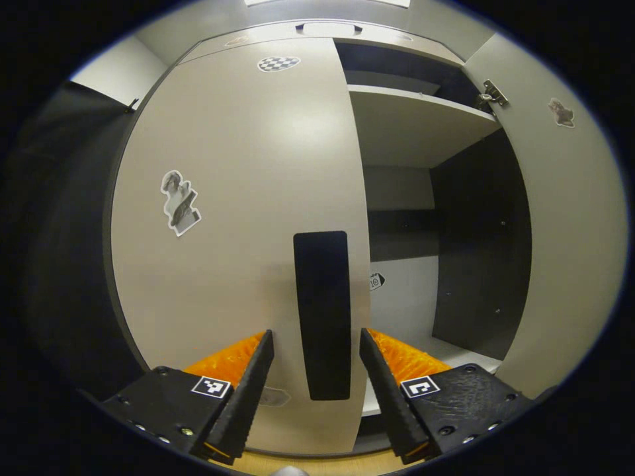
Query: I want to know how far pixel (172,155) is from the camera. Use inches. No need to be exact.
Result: I'd say 6 in.
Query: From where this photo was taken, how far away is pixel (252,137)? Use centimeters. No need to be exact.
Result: Looks like 16 cm.
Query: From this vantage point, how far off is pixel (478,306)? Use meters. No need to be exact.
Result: That's 0.28 m.
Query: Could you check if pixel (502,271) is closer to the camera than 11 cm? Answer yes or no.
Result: No
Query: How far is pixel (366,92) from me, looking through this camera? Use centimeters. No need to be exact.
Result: I'd say 18 cm.
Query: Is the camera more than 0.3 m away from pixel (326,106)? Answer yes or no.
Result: No
